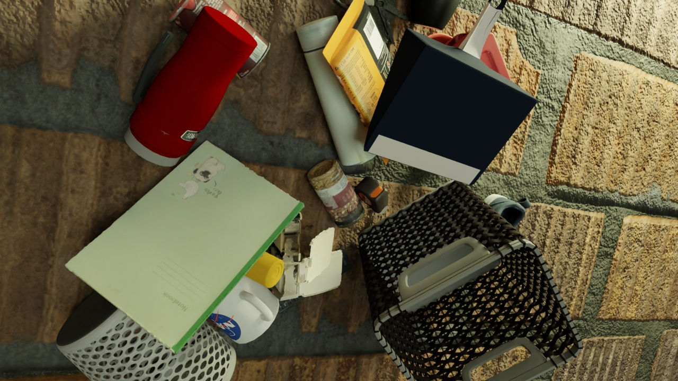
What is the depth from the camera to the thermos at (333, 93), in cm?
76.7
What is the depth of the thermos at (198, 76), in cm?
62.2
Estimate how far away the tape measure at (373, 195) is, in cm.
83.8
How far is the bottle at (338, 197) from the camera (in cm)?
80.5
